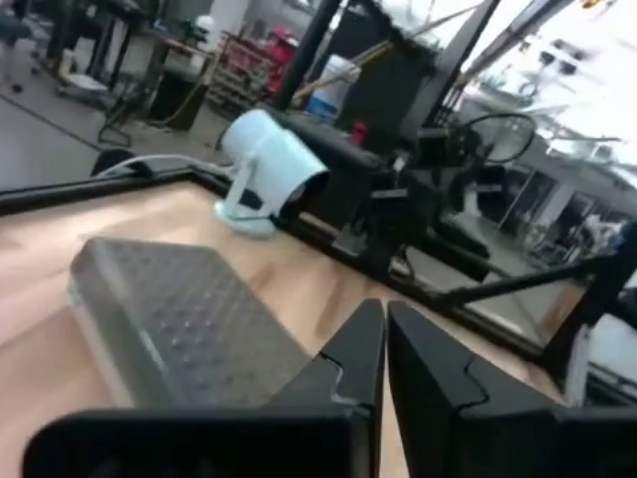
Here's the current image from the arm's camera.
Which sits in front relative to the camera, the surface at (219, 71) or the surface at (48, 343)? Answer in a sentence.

Pretty sure it's the surface at (48, 343).

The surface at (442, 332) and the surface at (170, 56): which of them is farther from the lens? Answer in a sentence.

The surface at (170, 56) is more distant.

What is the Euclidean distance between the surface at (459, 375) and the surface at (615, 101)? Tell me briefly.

Around 4.77 metres.

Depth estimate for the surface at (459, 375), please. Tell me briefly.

Close to 0.07 metres.

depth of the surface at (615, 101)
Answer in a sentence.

It's about 3.77 metres away.

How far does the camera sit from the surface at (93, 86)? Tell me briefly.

Approximately 3.78 metres.

